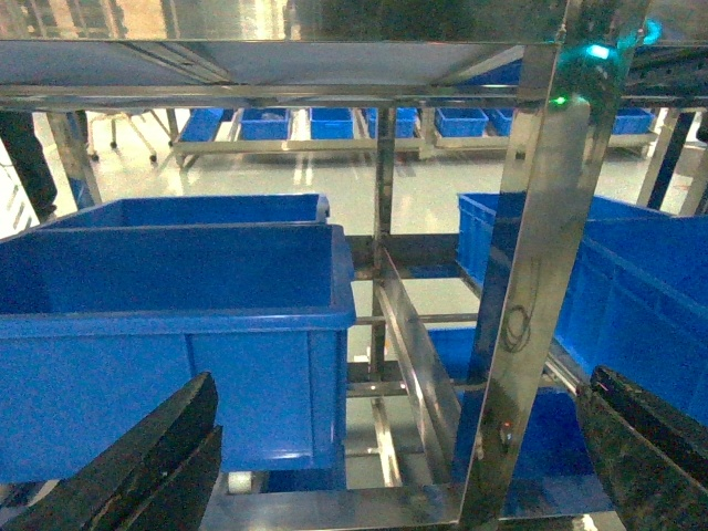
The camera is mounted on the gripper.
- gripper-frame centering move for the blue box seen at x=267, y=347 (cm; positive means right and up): (-9.0, -17.7)
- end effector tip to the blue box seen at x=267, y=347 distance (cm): 29.9
